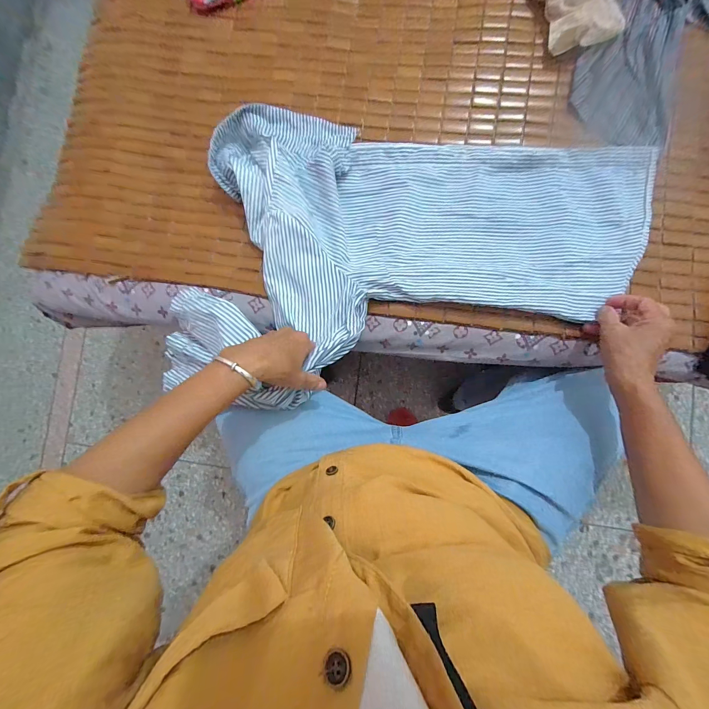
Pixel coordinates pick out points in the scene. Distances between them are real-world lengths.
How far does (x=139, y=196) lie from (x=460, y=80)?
56.3 cm

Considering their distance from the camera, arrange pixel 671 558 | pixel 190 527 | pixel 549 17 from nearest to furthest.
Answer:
pixel 671 558, pixel 549 17, pixel 190 527

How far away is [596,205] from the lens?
0.473m

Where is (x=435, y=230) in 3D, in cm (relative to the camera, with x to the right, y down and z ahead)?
(12.0, -18.4, 48.4)

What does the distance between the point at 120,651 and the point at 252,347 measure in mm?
241

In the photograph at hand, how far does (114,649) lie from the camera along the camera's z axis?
185 millimetres

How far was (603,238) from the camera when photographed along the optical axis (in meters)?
0.463

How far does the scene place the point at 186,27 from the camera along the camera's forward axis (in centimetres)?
56.7

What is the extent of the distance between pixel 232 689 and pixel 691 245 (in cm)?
70.2

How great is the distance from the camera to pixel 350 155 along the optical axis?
1.634 feet

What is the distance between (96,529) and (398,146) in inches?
22.65

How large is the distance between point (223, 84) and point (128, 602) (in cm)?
71.4

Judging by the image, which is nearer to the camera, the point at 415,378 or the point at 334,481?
the point at 334,481

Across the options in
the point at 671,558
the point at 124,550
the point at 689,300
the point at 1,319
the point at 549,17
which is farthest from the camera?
the point at 1,319

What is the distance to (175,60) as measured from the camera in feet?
1.809

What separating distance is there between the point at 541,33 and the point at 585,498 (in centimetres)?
69.0

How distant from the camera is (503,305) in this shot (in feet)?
1.481

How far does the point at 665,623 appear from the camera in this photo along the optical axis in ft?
0.755

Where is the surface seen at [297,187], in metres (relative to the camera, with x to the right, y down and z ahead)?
(-0.084, -0.247, 0.483)

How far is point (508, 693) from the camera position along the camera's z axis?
15.7 centimetres

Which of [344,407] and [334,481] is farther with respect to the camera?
[344,407]

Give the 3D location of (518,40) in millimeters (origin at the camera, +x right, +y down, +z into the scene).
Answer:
(260, -499, 520)

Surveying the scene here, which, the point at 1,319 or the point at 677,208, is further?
the point at 1,319
